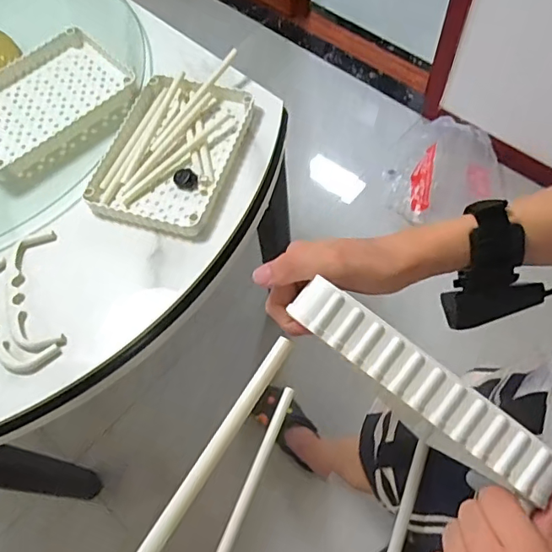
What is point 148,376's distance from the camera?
1.562 meters

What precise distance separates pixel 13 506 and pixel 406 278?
161.1 cm

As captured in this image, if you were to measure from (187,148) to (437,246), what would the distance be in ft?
1.919

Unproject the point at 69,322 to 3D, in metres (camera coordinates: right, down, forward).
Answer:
(-0.297, 0.067, 0.735)

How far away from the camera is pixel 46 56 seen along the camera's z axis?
37.08 inches

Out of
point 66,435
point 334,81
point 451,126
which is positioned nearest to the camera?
point 66,435

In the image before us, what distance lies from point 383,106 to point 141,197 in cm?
147.7

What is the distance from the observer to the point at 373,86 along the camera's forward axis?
201.5cm

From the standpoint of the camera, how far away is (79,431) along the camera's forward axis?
4.656 feet

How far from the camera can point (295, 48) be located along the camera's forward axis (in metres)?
2.044

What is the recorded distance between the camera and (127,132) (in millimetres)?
862

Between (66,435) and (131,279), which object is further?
(66,435)

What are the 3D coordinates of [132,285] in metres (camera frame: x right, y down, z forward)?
(-0.215, 0.015, 0.766)

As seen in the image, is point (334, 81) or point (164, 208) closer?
point (164, 208)

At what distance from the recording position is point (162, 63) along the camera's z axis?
3.346 ft

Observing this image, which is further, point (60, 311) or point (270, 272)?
point (60, 311)

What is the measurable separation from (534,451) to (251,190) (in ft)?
2.023

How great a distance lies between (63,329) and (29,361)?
0.061 meters

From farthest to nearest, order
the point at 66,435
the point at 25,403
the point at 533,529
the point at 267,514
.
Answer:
the point at 66,435, the point at 267,514, the point at 25,403, the point at 533,529

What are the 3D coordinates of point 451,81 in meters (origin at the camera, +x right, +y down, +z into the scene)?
(0.546, -0.604, 1.582)

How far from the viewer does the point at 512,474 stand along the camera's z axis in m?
0.298

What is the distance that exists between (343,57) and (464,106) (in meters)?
0.588

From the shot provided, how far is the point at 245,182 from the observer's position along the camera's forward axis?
0.833m
